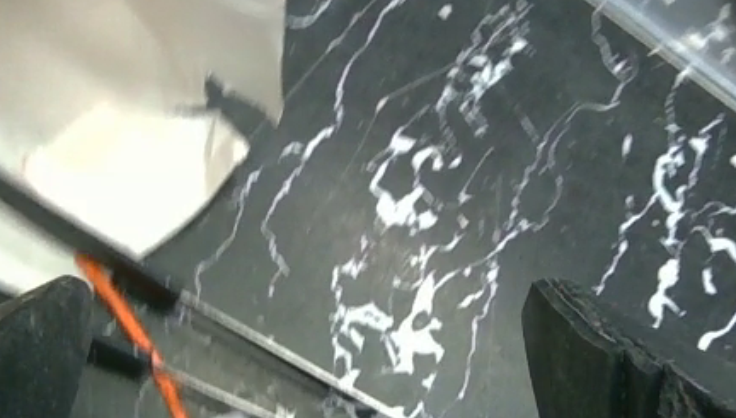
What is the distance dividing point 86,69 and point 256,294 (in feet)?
0.362

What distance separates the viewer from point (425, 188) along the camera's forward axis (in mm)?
303

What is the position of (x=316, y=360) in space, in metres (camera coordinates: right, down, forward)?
(-0.019, 0.055, 0.266)

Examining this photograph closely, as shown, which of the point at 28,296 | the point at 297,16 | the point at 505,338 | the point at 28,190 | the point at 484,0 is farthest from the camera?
the point at 484,0

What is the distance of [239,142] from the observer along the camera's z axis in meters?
0.288

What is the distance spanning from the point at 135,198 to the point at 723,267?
0.822 ft

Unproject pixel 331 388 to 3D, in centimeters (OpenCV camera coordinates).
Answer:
(-1.3, 6.4, 26.4)

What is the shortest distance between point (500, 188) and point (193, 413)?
0.152 m

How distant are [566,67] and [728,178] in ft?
0.300

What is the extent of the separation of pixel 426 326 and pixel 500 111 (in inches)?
4.10

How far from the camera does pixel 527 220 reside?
0.310 m

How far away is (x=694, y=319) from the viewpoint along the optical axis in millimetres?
314

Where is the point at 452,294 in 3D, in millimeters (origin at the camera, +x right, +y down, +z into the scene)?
(33, 33, 289)

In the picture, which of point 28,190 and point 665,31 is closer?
point 28,190

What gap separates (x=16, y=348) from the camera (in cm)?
11.2

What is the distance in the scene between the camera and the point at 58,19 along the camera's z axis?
0.283 m

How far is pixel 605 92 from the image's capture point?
34.6 centimetres

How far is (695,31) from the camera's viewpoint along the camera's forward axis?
0.375m

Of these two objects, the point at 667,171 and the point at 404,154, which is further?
the point at 667,171

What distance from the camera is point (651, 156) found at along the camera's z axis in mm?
340

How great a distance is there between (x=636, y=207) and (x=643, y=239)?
15 mm

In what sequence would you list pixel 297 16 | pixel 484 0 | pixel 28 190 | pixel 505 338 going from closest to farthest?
pixel 28 190
pixel 505 338
pixel 297 16
pixel 484 0

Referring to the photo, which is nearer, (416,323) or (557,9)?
(416,323)
